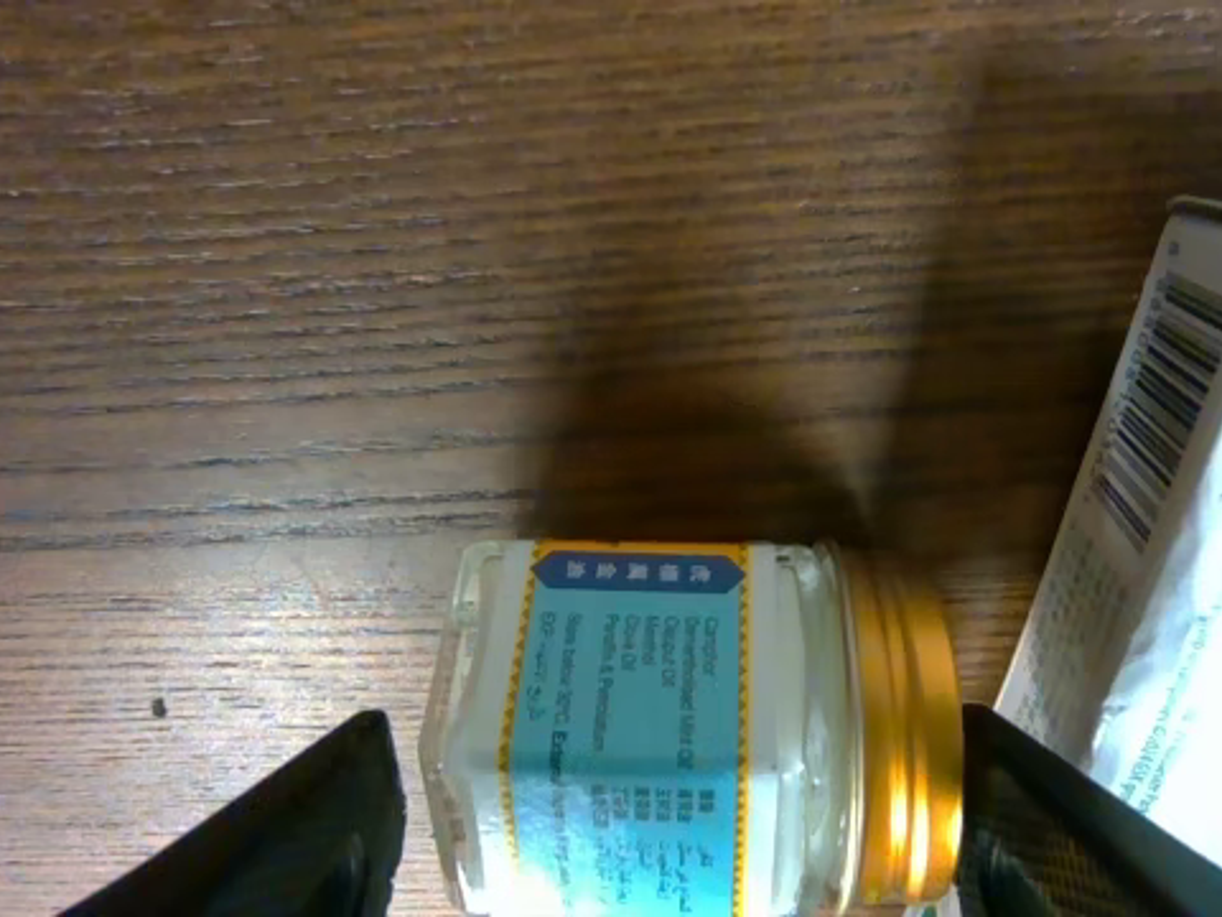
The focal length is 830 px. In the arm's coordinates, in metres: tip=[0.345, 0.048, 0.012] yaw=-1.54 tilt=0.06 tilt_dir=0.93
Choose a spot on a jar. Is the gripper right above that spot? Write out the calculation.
Jar: pixel (691, 742)
Going straight down, the gripper lands at: (673, 753)
Gap right in the image ≈ 0.002 m
Gap up in the image ≈ 0.014 m
Image right, in the arm's axes = (cos(yaw), sin(yaw)) = (cos(-1.54), sin(-1.54)) = (0.031, -1.000)
Image up, in the arm's axes = (-sin(yaw), cos(yaw)) = (1.000, 0.031)
Move = gap right * image right + gap up * image up = 0.002 * (0.031, -1.000) + 0.014 * (1.000, 0.031) = (0.014, -0.002) m
Target = tip + move = (0.345, 0.048) + (0.014, -0.002) = (0.359, 0.046) m
Distance to move = sqrt(0.014^2 + (-0.002)^2) = 0.014 m
Lined up (within 0.02 m)? 0.014 < 0.02, so yes
